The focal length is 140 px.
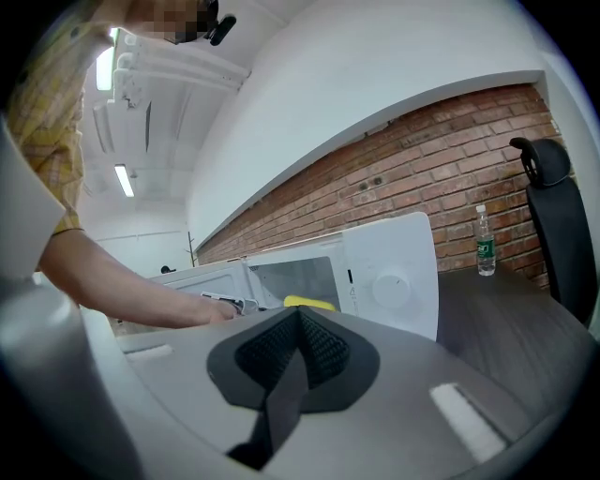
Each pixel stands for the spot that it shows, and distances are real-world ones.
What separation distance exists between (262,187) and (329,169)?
462 mm

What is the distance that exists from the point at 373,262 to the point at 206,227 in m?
2.35

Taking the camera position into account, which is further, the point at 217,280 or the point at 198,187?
the point at 198,187

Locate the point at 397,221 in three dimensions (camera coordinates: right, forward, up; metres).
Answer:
(0.099, 0.127, 0.017)

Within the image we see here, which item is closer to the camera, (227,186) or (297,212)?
(297,212)

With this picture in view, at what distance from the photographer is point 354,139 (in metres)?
0.57

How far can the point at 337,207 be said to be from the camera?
71.9cm

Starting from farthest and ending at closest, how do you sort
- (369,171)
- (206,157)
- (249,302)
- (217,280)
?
(206,157) → (369,171) → (217,280) → (249,302)

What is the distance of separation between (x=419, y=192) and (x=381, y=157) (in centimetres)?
23.0

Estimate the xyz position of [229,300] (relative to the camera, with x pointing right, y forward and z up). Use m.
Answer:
(-0.125, 0.221, -0.109)

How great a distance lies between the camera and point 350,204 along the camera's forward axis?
2.202 ft

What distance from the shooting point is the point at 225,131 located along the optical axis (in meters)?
1.27

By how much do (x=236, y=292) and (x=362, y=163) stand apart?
735 millimetres

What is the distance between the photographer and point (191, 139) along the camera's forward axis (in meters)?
1.81

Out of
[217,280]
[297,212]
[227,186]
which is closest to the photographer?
[217,280]

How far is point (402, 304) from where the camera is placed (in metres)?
0.12

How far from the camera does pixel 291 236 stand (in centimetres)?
96.7

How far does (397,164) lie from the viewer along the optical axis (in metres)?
0.50

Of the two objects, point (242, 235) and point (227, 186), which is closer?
point (227, 186)

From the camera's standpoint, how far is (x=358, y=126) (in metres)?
0.48

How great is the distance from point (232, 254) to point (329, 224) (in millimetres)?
1409

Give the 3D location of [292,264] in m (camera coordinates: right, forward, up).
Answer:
(-0.032, 0.565, -0.108)

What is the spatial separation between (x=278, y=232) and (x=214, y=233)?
56.07 inches
